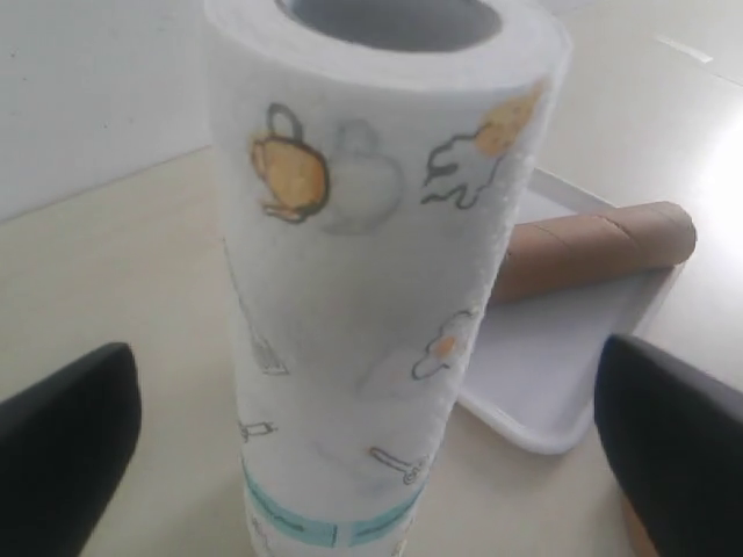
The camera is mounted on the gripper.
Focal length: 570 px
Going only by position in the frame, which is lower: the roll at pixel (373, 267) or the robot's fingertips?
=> the robot's fingertips
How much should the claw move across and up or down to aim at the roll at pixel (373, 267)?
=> left: 0.001 meters, then up: 0.027 meters
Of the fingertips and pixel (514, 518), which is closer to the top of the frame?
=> the fingertips
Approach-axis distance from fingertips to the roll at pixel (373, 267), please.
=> 0.010 meters
